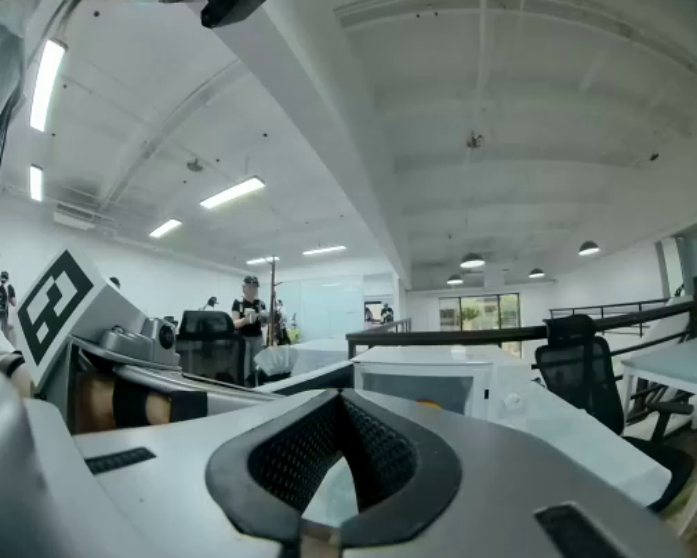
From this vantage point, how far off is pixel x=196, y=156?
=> 253.8 centimeters
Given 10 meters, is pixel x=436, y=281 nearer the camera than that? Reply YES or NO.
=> YES
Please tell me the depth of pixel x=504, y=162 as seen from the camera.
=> 264.9 centimeters
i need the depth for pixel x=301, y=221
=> 478.7 centimeters
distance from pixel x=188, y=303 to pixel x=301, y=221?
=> 333.9 centimeters
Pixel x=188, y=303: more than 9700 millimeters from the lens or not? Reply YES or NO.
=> NO
